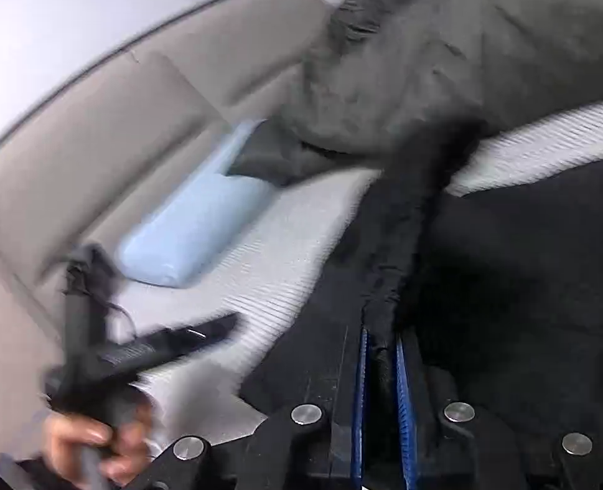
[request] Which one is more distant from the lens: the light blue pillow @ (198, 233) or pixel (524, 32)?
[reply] light blue pillow @ (198, 233)
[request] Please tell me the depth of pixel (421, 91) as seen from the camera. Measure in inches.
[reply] 23.0
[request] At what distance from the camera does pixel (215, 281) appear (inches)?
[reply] 30.2
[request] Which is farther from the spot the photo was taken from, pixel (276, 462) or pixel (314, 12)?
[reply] pixel (314, 12)
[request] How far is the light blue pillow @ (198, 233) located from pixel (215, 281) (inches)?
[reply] 7.6
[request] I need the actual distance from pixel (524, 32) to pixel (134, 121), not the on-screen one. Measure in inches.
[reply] 55.0
